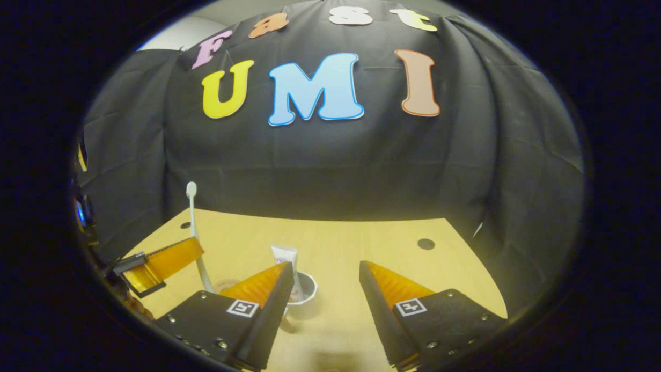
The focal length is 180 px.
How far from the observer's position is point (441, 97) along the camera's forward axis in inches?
18.07

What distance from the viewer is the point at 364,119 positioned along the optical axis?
0.53m

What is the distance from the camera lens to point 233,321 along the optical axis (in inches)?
1.74

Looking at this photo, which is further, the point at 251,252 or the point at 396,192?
the point at 396,192

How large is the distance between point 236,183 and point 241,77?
1.760 ft

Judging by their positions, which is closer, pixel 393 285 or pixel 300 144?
pixel 393 285

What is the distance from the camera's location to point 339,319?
0.21 meters

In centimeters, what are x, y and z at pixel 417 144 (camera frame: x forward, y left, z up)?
(53.3, -29.1, 16.4)

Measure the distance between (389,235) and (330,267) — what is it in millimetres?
211

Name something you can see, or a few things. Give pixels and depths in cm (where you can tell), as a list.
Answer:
- white cup (309, 299)
- desktop (361, 243): 43.5 cm
- toothpaste (286, 256)

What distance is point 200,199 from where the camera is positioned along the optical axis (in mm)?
757

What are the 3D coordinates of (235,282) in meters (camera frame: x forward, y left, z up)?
(0.277, 0.198, -0.223)

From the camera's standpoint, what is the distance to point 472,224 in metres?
0.57

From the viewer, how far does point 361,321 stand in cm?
20.4

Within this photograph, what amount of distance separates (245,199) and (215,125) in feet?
1.35

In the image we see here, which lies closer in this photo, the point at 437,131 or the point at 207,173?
the point at 437,131

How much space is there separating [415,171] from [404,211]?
17.0 cm

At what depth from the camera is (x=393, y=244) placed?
1.401 ft
